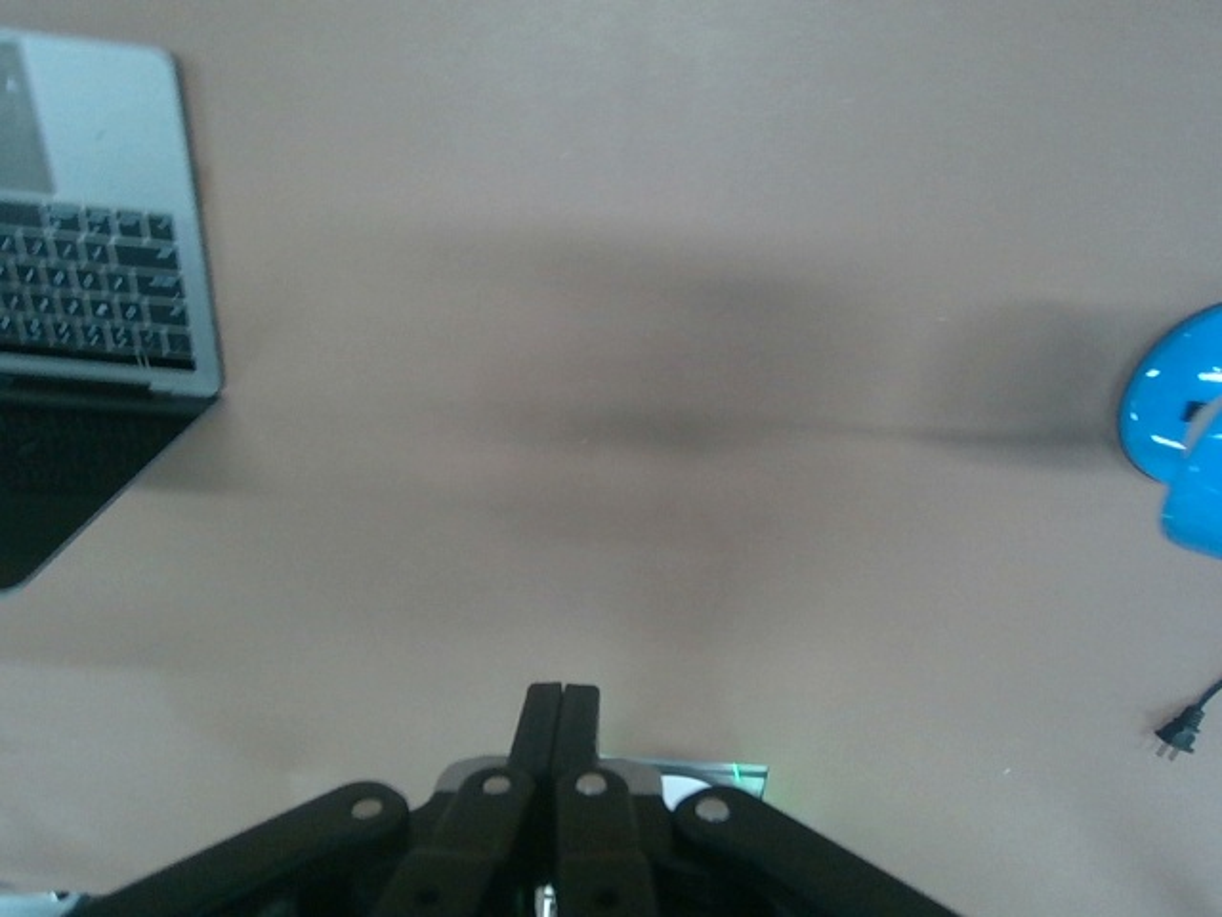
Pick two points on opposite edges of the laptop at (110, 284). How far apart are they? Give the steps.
Real size ≈ 25.8 cm
Endpoints: (110, 42), (110, 501)
Size in the image = 501 - 42 = 459 px
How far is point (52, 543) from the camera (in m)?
0.366
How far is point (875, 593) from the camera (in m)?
0.583
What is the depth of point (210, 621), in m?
0.601
